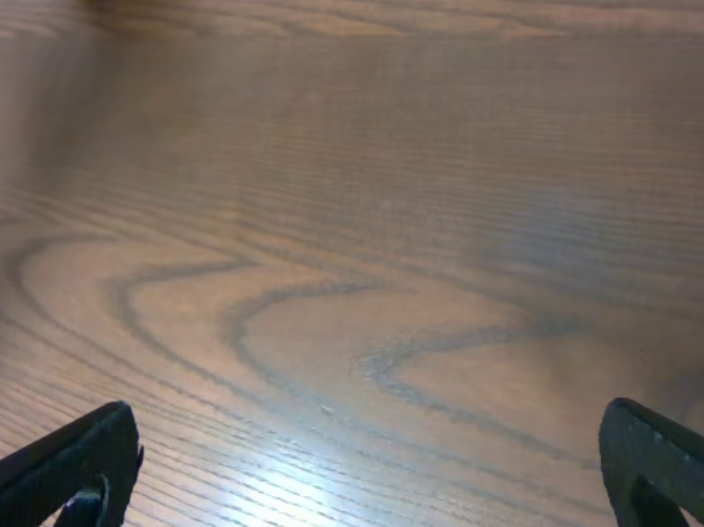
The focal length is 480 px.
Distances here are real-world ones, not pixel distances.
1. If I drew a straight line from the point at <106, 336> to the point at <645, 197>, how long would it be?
About 33.9 cm.
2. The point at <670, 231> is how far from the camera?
I'd say 23.7 cm.
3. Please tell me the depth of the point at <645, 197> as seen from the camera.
It's 24.6 cm away.
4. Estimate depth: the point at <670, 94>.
Approximately 25.9 cm.
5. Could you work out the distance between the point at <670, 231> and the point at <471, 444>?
They're about 14.8 cm apart.
